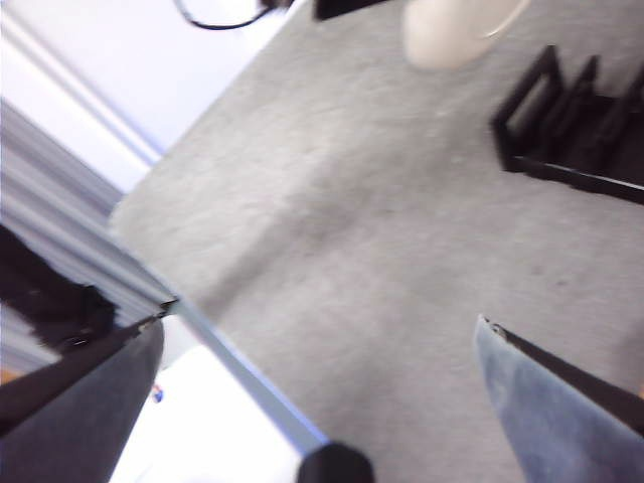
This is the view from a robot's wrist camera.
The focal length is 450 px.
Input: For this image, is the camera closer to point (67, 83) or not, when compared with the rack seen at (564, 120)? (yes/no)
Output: No
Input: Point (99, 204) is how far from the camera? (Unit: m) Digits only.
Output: 1.477
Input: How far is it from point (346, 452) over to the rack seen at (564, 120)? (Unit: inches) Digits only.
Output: 18.4
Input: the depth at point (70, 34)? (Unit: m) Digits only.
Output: 1.246
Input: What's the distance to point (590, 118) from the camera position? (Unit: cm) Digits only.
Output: 50.6
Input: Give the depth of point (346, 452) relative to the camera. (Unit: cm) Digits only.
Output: 16.5
